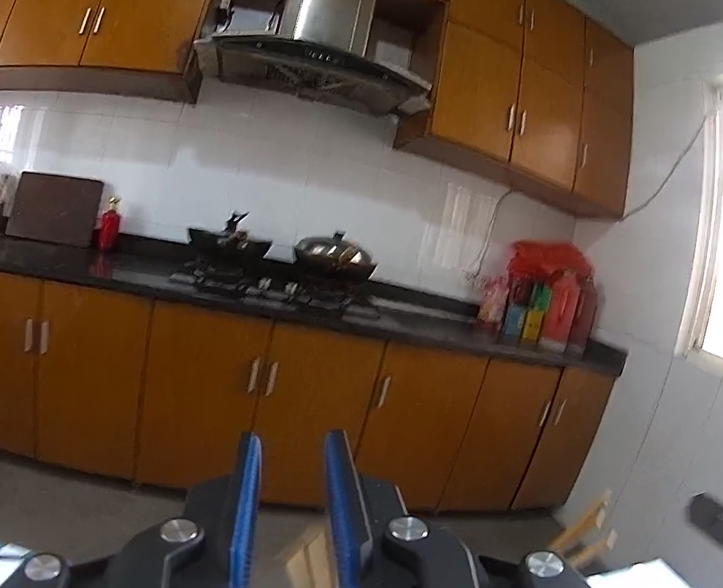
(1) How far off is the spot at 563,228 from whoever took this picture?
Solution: 228.1 centimeters.
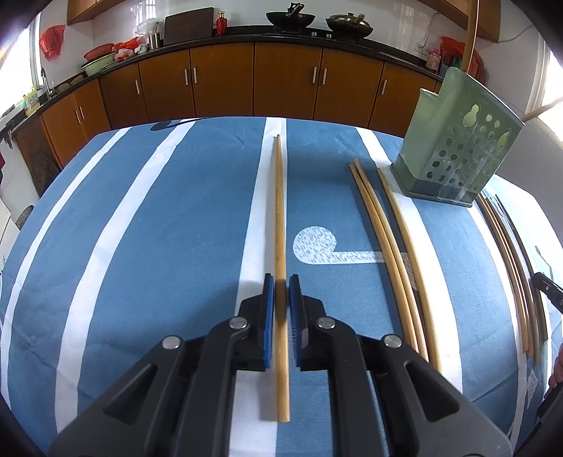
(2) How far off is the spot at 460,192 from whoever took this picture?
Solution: 18.8 centimeters.
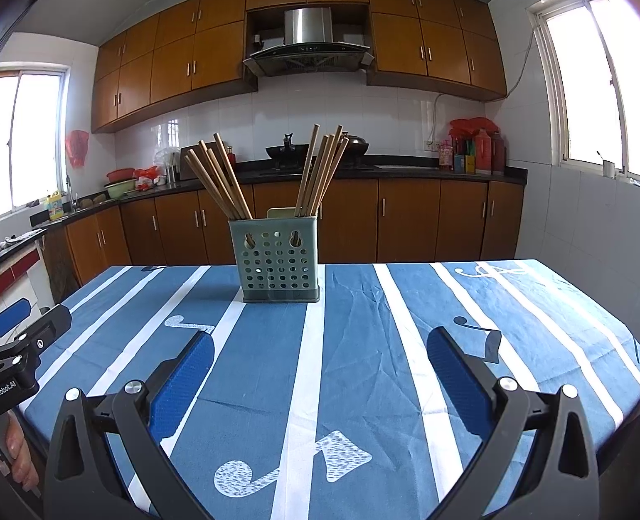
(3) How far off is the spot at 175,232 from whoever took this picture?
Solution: 159.1 centimeters.
